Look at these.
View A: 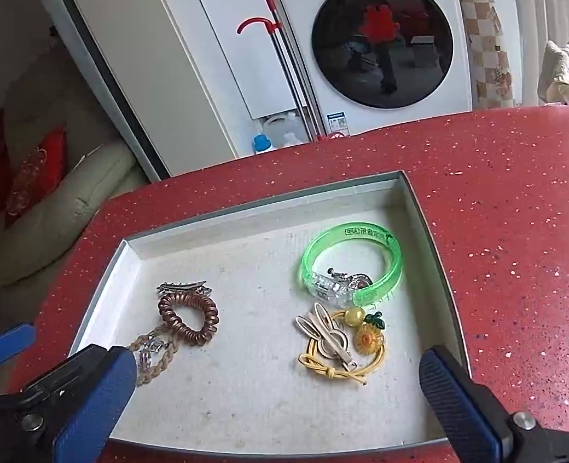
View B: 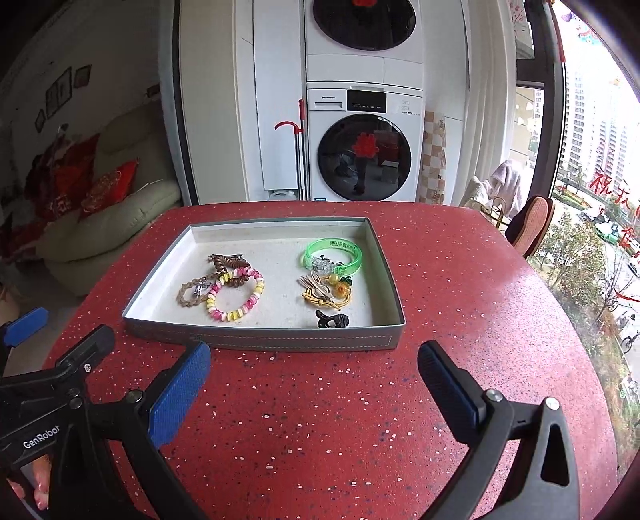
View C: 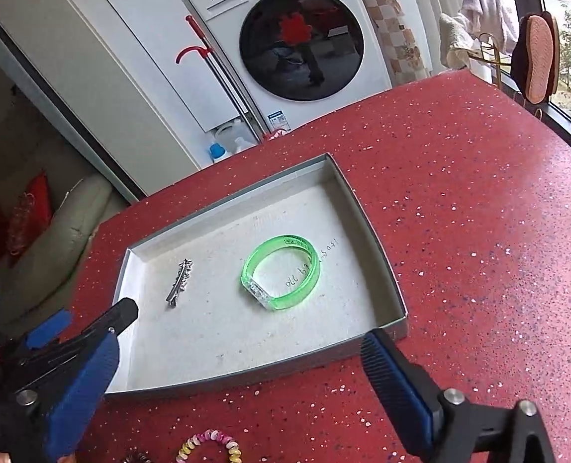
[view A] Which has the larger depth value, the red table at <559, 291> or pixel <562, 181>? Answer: pixel <562, 181>
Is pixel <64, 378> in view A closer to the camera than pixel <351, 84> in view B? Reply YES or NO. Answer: YES.
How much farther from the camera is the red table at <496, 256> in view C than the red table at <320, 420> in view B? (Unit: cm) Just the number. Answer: 4.7
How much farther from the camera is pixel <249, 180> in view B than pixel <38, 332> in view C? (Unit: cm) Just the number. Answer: 86.4
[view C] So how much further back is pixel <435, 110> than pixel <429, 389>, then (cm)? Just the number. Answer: 29.2
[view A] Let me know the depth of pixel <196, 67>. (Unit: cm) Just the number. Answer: 86.2
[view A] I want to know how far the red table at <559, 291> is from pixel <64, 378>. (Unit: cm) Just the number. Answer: 30.3
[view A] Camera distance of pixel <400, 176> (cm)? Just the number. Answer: 26.8
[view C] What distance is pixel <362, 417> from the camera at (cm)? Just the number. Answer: 18.4
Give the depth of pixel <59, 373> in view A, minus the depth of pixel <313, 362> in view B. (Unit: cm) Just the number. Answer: -9.0
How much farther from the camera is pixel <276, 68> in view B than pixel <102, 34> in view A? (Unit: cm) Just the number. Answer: 13.3
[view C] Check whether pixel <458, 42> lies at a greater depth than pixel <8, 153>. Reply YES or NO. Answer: NO.
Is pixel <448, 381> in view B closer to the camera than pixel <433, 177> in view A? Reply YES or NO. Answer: YES.
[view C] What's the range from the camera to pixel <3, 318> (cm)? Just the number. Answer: 92.9
